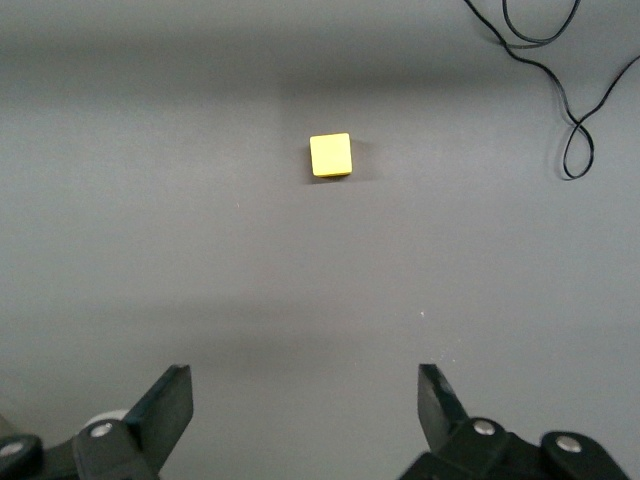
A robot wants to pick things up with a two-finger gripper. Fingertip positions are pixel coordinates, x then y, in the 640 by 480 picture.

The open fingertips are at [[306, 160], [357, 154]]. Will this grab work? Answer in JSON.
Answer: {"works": true}

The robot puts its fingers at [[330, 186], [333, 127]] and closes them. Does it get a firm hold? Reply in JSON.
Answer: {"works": true}

